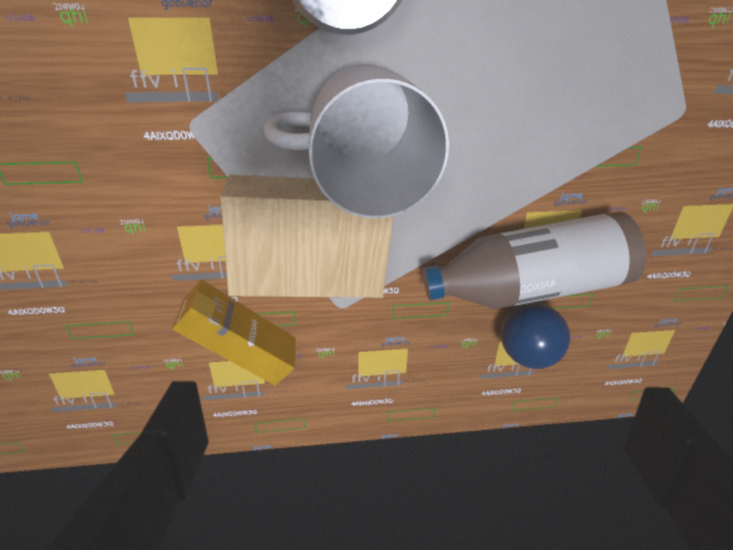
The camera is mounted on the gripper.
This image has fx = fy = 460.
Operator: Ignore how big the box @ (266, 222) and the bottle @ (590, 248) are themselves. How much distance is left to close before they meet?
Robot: 1.5 in.
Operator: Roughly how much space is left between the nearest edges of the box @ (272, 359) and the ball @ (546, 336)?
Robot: 8.3 in.
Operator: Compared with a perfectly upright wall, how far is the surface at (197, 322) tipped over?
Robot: 90 deg.
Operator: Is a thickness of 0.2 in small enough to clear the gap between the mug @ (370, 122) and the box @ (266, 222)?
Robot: Yes.
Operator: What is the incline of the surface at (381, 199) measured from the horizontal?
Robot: 89 deg.
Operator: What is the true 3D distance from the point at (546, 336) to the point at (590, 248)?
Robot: 3.8 in.
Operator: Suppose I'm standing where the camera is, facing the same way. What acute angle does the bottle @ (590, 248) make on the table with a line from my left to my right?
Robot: 9 deg.
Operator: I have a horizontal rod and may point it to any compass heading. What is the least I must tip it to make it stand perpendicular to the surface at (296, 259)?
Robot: 90 deg.
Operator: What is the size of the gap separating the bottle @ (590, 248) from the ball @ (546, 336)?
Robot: 0.8 in.
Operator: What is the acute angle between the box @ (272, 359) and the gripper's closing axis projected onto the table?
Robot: 44 deg.
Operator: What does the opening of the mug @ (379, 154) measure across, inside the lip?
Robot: 3.3 in.
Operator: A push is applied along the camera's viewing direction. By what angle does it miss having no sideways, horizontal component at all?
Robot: 33 deg.
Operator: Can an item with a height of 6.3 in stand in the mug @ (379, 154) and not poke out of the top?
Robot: No.
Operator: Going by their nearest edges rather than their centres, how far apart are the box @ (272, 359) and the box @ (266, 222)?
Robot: 1.2 in.
